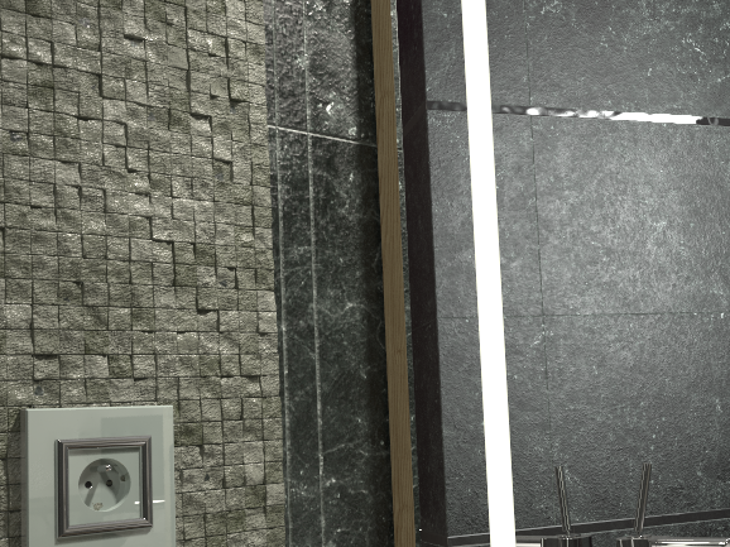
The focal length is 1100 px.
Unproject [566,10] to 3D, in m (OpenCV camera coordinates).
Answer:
(0.25, -0.33, 1.38)

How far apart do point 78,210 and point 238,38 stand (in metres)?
0.24

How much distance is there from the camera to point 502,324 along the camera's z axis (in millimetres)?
1235

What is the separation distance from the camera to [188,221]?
107 cm

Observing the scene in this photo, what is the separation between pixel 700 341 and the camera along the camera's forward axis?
1.46m

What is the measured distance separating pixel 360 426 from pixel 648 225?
0.51 metres

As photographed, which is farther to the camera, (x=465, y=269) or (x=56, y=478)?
(x=465, y=269)

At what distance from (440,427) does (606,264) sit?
0.35 metres

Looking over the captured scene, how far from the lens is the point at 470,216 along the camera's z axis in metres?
1.23

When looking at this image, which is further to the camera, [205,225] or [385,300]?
[385,300]

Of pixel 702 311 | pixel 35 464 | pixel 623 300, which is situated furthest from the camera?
pixel 702 311

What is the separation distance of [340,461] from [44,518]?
0.96 feet

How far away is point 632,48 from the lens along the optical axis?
1.46 meters

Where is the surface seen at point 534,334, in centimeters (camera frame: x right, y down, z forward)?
(19, 7, 126)

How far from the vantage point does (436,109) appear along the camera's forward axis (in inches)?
48.1

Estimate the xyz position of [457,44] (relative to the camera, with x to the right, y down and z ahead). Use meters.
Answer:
(0.10, -0.26, 1.26)

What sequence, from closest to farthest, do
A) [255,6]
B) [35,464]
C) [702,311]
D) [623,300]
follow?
[35,464] < [255,6] < [623,300] < [702,311]

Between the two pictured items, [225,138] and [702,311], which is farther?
[702,311]

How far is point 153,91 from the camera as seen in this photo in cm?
107

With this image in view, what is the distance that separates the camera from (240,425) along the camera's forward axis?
1.07 m

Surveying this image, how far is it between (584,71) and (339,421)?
22.1 inches

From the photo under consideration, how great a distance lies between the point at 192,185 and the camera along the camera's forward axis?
1084 mm

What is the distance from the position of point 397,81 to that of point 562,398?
16.0 inches
